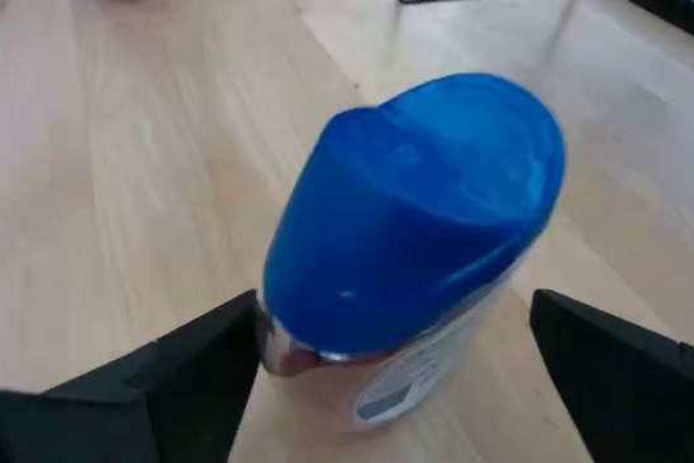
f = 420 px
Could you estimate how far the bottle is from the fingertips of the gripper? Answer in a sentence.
The straight-line distance between the gripper tips and the bottle is 0.033 metres.
